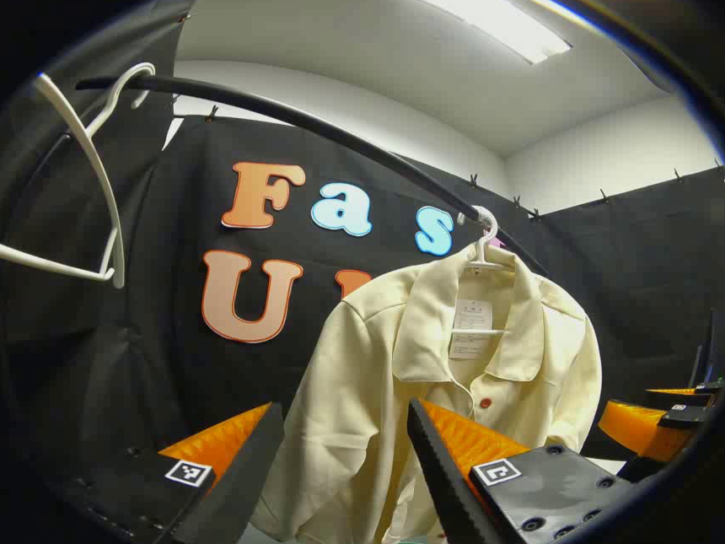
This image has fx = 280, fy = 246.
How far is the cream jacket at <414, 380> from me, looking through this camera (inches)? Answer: 11.0 in
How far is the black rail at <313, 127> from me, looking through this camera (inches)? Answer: 7.9 in
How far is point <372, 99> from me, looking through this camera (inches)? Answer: 64.8 in
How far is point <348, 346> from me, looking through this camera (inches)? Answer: 12.4 in
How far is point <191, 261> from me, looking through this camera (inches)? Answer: 30.2 in
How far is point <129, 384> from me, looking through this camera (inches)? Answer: 22.1 in
